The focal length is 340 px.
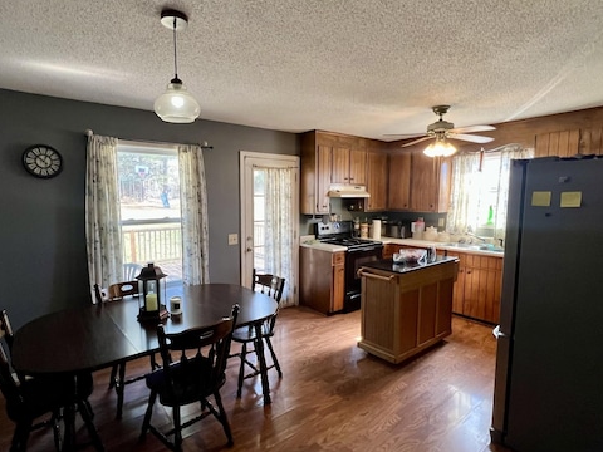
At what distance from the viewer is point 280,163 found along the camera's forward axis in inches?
180

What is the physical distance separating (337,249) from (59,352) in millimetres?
3309

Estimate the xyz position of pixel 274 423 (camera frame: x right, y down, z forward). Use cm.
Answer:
(-20, 139, 234)

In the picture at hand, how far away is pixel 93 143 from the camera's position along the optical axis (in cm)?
297

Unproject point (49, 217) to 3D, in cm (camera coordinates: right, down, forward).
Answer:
(-227, -7, 284)

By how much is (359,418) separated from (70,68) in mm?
3201

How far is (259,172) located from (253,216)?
59cm

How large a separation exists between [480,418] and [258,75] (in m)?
2.96

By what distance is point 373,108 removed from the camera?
11.5 ft

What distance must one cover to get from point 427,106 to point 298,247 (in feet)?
7.99

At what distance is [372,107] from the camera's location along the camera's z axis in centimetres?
346

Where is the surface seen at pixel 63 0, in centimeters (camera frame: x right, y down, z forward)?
(-109, -103, 147)

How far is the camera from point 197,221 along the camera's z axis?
369 cm

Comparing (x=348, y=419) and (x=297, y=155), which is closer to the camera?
(x=348, y=419)

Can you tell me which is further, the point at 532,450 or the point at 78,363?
the point at 532,450

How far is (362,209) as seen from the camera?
5.37 meters

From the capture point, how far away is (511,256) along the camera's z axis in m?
2.20

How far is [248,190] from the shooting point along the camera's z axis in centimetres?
423

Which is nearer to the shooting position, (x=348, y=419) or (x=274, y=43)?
(x=274, y=43)

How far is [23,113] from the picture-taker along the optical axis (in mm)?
2687

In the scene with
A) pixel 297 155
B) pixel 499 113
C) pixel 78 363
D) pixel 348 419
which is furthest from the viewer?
pixel 297 155

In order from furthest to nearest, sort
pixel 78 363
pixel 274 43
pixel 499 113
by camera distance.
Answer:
pixel 499 113 → pixel 274 43 → pixel 78 363

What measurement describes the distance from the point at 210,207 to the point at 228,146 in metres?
0.78
